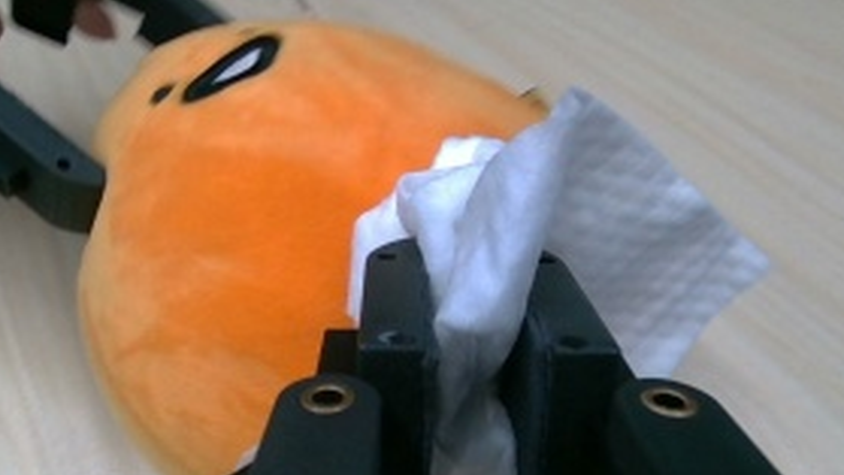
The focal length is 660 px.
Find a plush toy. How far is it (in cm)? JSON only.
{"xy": [270, 125], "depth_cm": 13.4}
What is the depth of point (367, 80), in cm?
13.3
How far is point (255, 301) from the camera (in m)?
0.11
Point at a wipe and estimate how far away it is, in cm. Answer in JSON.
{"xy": [524, 189], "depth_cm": 8.8}
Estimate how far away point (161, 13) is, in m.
0.19
